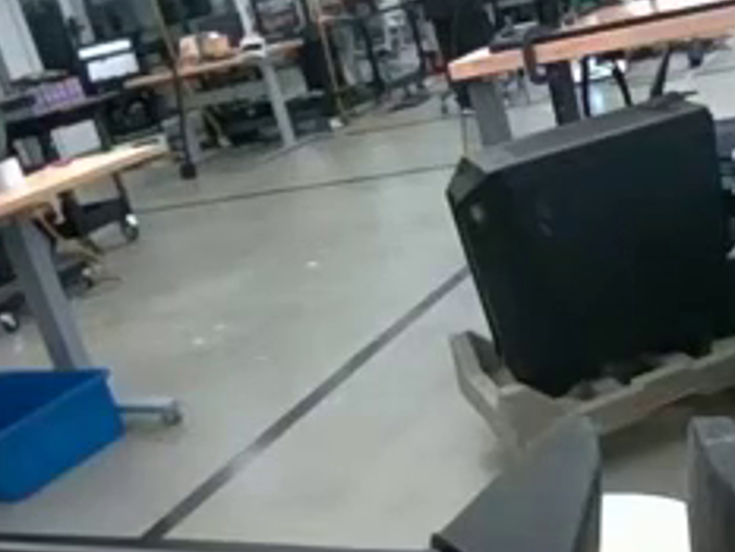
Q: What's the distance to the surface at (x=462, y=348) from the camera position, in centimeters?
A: approx. 242.1 centimeters
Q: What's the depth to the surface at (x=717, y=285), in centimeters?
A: approx. 217.9 centimeters
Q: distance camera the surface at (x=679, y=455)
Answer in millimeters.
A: approx. 2005 millimeters
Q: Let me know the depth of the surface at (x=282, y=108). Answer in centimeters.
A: approx. 568.7 centimeters
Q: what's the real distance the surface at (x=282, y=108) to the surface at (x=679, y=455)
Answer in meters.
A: approx. 4.038 meters
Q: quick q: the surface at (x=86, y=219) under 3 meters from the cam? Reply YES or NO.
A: NO
